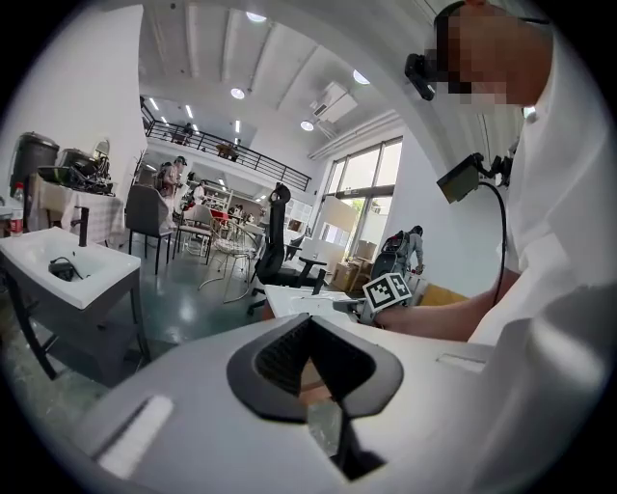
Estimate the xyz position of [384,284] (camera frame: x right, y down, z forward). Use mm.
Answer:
(164, 83, 287)

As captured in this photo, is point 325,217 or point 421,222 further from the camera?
point 325,217

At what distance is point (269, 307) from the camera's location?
766 mm

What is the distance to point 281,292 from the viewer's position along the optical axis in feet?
2.48

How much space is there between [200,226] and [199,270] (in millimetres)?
1001

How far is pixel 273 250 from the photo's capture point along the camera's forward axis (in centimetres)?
121.5

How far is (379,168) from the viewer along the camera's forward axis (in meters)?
3.88

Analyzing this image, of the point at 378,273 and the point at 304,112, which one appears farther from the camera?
the point at 304,112

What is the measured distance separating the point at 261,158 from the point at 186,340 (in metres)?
6.68

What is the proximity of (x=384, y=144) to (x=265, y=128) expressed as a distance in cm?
487.4

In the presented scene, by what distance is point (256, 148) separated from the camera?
535.1cm

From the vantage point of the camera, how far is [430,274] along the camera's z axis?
6.790ft

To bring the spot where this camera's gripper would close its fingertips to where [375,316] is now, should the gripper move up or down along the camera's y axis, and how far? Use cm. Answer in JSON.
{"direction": "down", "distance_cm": 10.4}

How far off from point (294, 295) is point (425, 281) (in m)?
2.47

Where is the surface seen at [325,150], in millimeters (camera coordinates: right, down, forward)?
(754, -4128, 5668)

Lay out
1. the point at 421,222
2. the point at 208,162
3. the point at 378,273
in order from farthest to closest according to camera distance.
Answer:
the point at 208,162 → the point at 421,222 → the point at 378,273

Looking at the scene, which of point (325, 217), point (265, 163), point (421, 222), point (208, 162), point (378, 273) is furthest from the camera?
point (265, 163)

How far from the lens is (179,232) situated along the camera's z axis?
66.74 inches

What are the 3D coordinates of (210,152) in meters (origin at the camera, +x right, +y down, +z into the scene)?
(-3.856, -3.680, 4.560)

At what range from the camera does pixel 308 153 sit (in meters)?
6.36

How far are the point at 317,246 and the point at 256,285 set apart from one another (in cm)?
205.5

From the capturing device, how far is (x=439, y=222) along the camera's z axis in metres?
2.10

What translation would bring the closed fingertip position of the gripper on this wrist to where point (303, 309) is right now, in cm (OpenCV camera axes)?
(-3.1, 24.8, 54.7)

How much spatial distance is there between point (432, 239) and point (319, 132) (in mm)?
6108

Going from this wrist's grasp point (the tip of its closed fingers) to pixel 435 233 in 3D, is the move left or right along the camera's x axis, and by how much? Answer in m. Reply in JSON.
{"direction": "right", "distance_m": 2.293}

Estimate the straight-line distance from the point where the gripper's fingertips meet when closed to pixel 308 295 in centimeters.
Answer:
77.7

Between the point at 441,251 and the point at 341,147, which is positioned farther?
the point at 341,147
